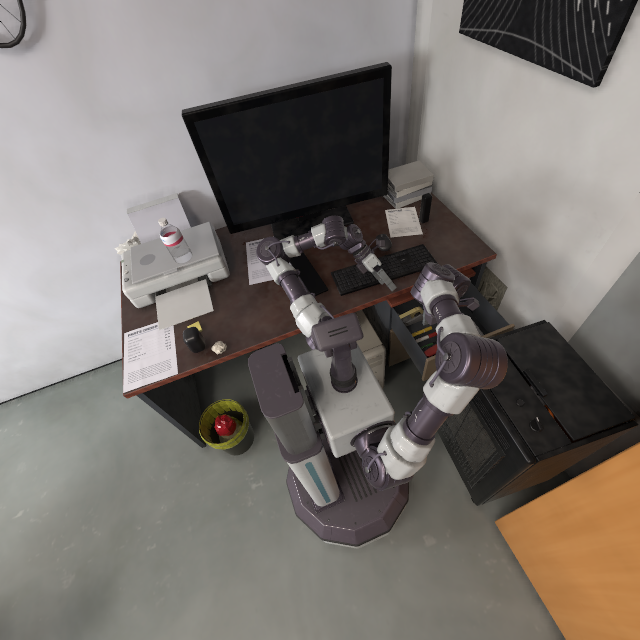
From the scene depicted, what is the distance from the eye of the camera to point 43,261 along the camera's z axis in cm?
170.0

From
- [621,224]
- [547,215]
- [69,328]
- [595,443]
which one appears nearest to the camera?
[621,224]

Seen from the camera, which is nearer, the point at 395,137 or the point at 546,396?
the point at 546,396

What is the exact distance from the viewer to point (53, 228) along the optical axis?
1.607 meters

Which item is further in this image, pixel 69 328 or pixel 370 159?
pixel 69 328

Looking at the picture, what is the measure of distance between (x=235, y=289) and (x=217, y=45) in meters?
0.933

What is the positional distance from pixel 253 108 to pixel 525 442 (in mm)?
1478

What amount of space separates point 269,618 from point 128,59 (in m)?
2.232

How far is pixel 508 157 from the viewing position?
1305mm

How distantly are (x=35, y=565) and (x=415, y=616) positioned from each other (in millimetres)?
1757

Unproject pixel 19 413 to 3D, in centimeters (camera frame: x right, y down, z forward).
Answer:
(-187.3, 58.3, 220.9)

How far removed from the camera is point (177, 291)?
1555 millimetres

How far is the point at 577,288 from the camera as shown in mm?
1225

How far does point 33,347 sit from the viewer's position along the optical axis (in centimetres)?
204.1

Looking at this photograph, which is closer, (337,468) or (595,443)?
(595,443)

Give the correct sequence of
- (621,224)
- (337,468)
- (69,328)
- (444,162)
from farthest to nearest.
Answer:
(69,328) > (444,162) > (337,468) > (621,224)

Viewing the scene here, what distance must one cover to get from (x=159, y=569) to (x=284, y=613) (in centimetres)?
60.8

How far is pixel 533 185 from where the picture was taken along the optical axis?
124.5 cm

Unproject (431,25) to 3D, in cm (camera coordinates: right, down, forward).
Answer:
(45.2, -119.4, 143.7)

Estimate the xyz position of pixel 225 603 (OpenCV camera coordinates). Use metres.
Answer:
(-0.403, 1.209, 1.511)

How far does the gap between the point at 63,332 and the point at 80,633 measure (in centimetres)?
144.4

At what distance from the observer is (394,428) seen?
0.793 meters

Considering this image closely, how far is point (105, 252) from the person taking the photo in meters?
1.777
